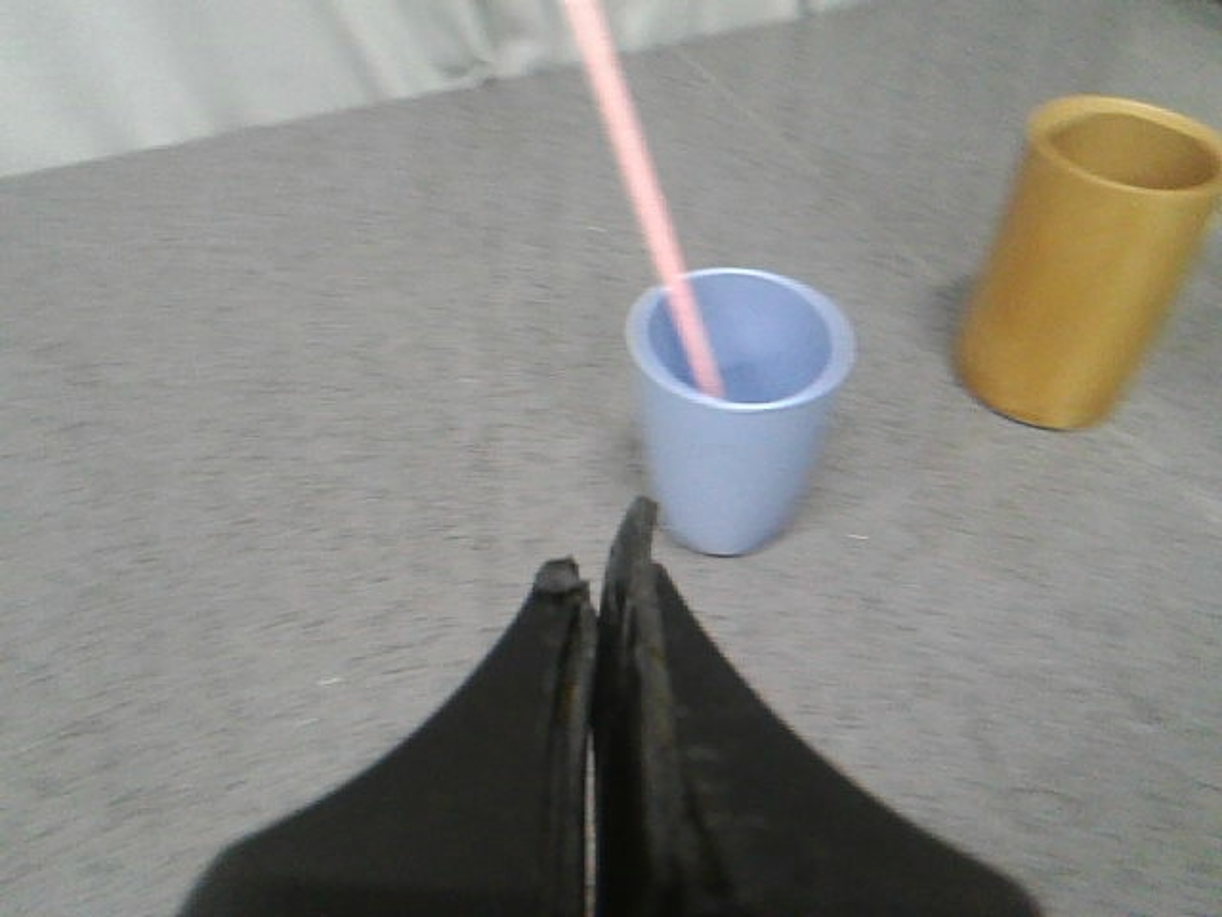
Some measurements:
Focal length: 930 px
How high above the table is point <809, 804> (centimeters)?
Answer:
It's 26.3 cm up.
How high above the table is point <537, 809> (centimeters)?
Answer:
It's 26.6 cm up.
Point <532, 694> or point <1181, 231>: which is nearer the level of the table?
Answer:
Point <1181, 231> is lower.
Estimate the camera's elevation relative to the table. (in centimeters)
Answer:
It's 33.1 cm up.
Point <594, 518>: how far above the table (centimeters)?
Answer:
Its height is 0.0 cm.
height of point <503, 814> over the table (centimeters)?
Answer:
It's 26.6 cm up.
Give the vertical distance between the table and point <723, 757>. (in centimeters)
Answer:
It's 25.9 cm up.
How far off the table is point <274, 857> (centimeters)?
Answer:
Its height is 27.2 cm.
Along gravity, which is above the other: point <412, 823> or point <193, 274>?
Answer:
Point <412, 823> is higher.
